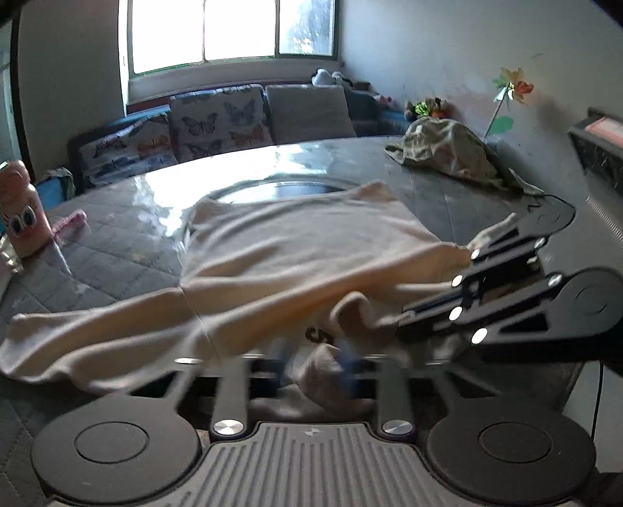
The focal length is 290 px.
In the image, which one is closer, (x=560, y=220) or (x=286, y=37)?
(x=560, y=220)

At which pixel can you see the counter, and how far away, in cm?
(116, 242), 31.9 cm

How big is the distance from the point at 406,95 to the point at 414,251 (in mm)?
2329

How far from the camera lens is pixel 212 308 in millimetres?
228

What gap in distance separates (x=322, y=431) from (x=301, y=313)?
0.156m

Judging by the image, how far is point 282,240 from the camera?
0.320 meters

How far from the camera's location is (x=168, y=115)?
4.644 ft

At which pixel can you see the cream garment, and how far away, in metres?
[295,242], 0.320 metres

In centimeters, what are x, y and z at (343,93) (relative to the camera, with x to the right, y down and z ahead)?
(21.8, -134.8, 186.1)

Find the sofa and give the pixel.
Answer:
(218, 121)

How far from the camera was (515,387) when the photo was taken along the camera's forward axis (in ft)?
0.579

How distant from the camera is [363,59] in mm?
2198

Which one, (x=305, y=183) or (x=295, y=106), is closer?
(x=305, y=183)

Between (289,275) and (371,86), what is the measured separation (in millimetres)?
2709

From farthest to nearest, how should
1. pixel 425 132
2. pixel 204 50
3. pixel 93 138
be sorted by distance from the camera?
pixel 204 50 > pixel 93 138 > pixel 425 132

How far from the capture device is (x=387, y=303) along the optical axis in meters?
0.231

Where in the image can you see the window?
[233, 31]

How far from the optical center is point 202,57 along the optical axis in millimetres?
1929

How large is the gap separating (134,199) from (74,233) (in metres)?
0.125

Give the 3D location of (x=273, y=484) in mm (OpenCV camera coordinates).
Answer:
(-8, 39, 44)

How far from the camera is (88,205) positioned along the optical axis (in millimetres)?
421
